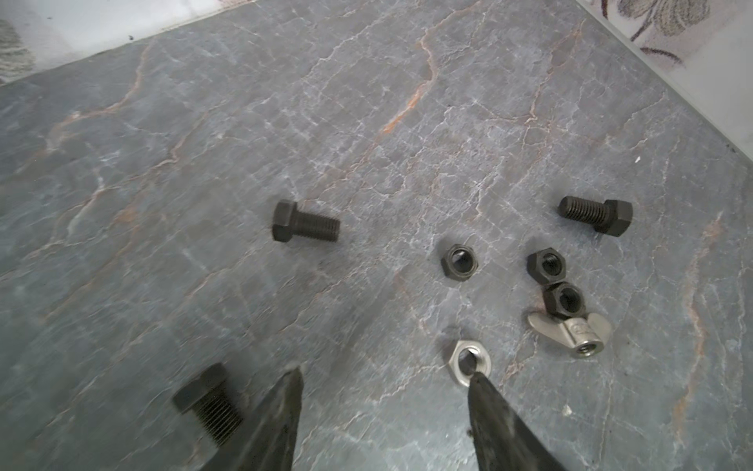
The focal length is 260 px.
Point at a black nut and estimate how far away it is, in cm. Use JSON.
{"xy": [545, 267], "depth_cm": 18.6}
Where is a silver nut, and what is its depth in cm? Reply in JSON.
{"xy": [466, 347], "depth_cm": 15.6}
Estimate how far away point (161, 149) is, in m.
0.193
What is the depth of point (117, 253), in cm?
16.8
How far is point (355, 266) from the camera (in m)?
0.178
